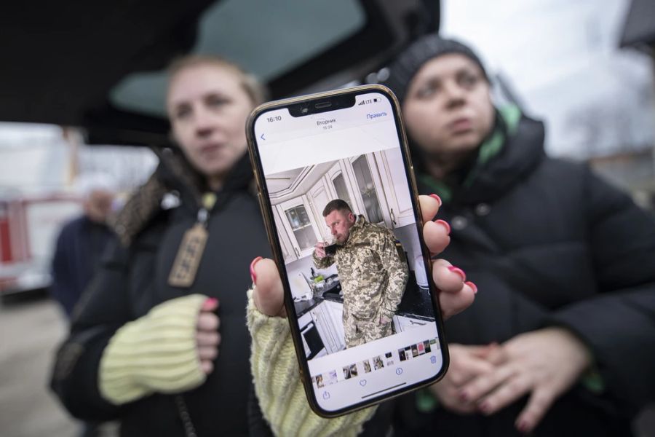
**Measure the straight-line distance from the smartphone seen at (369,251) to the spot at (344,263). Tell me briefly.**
Approximately 1.3 centimetres.

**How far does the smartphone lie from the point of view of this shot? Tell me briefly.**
The smartphone sits about 19.1 centimetres away.

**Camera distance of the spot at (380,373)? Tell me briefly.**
It's about 19.4 centimetres away.

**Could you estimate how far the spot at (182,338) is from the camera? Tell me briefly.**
Somewhere near 24.0 centimetres.

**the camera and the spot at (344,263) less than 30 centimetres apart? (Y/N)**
Y

